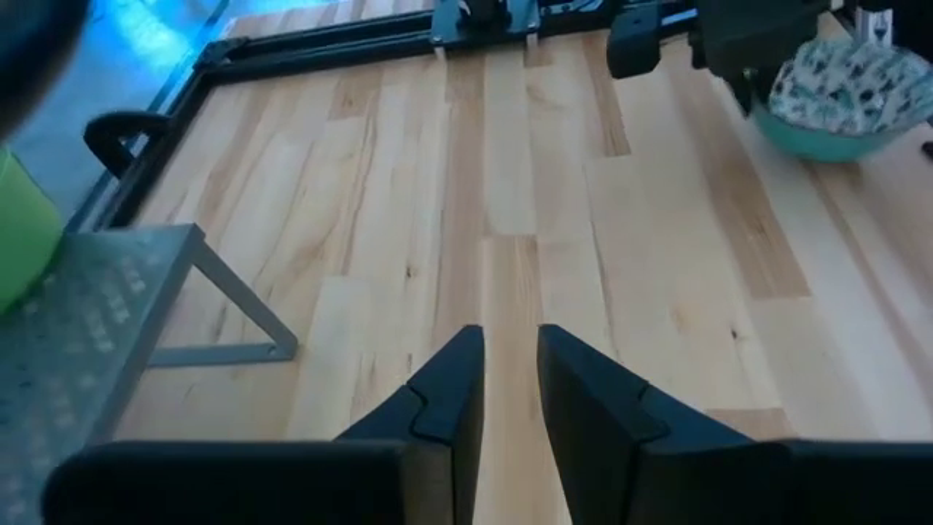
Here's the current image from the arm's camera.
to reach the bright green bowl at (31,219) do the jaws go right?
no
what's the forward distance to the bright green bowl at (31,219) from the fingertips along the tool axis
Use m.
approx. 0.131 meters
